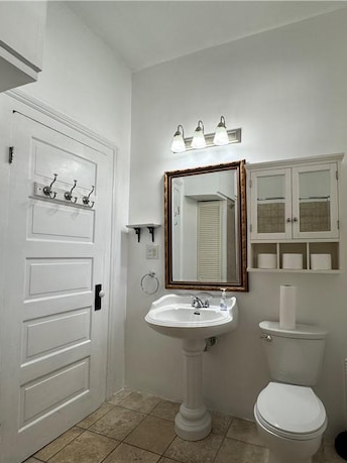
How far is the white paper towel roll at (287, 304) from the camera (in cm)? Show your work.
Edge pixels: (287, 284), (287, 329)
Physical size ≈ 28.0 cm
Size in the image = 329 - 284 = 45 px
Focal length ≈ 250 px
Distance from the camera = focal length * physical size / size in the image = 250 * 28.0 / 45 = 155.6 cm
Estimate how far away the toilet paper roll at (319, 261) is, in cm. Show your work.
Edge pixels: (310, 262), (331, 262)
Physical size ≈ 13.5 cm
Size in the image = 331 - 310 = 21 px
Distance from the camera = focal length * physical size / size in the image = 250 * 13.5 / 21 = 160.7 cm
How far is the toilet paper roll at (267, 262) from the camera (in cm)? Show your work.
Edge pixels: (257, 261), (277, 261)
Physical size ≈ 13.2 cm
Size in the image = 277 - 257 = 20 px
Distance from the camera = focal length * physical size / size in the image = 250 * 13.2 / 20 = 165.0 cm
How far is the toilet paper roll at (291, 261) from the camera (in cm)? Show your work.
Edge pixels: (282, 261), (303, 261)
Physical size ≈ 13.6 cm
Size in the image = 303 - 282 = 21 px
Distance from the camera = focal length * physical size / size in the image = 250 * 13.6 / 21 = 161.9 cm
